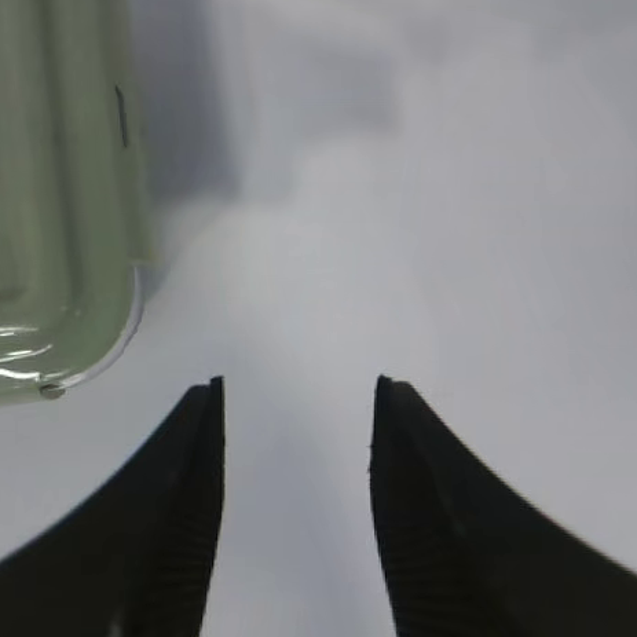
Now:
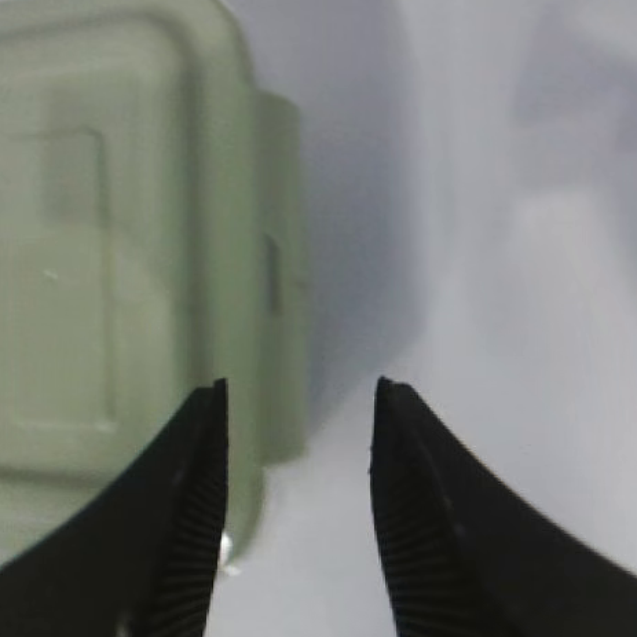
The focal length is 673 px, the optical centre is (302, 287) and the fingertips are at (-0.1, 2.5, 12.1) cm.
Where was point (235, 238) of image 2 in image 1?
[90, 84]
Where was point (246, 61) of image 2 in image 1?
out of view
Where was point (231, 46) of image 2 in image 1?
out of view
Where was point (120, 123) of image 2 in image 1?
out of view
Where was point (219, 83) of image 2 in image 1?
out of view
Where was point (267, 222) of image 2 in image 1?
[116, 73]
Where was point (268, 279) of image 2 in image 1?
[121, 120]
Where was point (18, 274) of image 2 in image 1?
out of view
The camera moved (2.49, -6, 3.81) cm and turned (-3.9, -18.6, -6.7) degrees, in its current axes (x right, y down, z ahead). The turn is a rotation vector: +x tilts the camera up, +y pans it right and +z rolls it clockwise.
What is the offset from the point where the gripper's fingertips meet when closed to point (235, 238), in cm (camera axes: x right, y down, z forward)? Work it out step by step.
Match in image 1: (90, 84)
Lens distortion: small
With the camera's turn undone = (90, 84) rotated by (3.9, 18.6, 6.7) degrees = (339, 32)
Disparity in y = 32 - 238 = -206 px
Pixels from centre = 32 - 287 = -255 px
Depth = (focal length * move down - pixels from centre * move ahead) / disparity = (673 * (-6) - (-255) * 3.81) / (-206) = (-4038 - (-971.55)) / (-206) = -3066.45 / (-206) = 14.9 cm
Right of the camera = (x - centre x) * depth / focal length = (235 - 302) * 14.9 / 673 = -1.5 cm
Down from the camera = (y - centre y) * depth / focal length = (238 - 287) * 14.9 / 673 = -1.1 cm
Offset = (right, down, depth) - fingertips = (-1.5, -1.1, 14.9) - (-0.1, 2.5, 12.1) = (-1.4, -3.6, 2.8) cm
Between the fingers? no
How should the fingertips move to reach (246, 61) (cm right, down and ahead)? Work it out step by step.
Match in image 1: out of view, so can't triangulate
Depth ~ 15.5 cm
Right of the camera = (x - centre x) * depth / focal length = (246 - 302) * 15.5 / 673 = -1.3 cm
Down from the camera = (y - centre y) * depth / focal length = (61 - 287) * 15.5 / 673 = -5.2 cm
Offset = (right, down, depth) - fingertips = (-1.3, -5.2, 15.5) - (-0.1, 2.5, 12.1) = (-1.2, -7.7, 3.4) cm
Between the fingers? no
